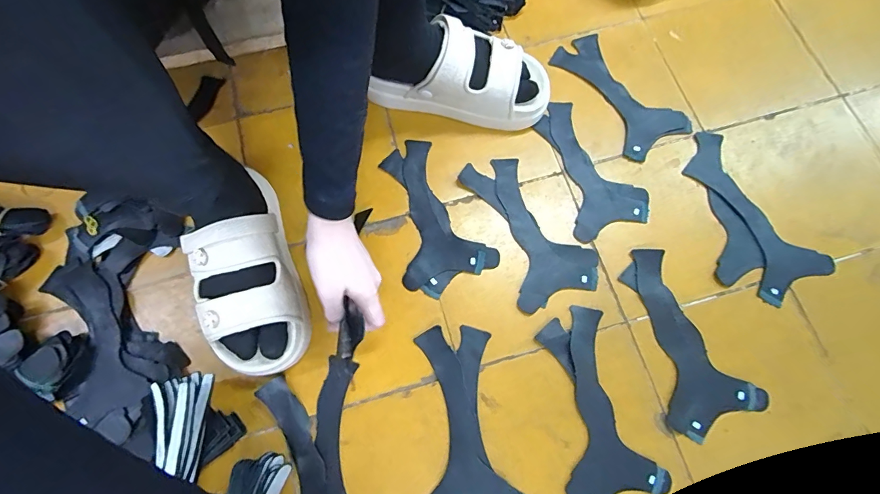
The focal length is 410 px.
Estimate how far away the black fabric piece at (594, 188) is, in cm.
54.0
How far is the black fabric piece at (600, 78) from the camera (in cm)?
56.9
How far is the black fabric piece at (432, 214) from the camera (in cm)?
52.5
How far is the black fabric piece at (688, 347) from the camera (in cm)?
47.0
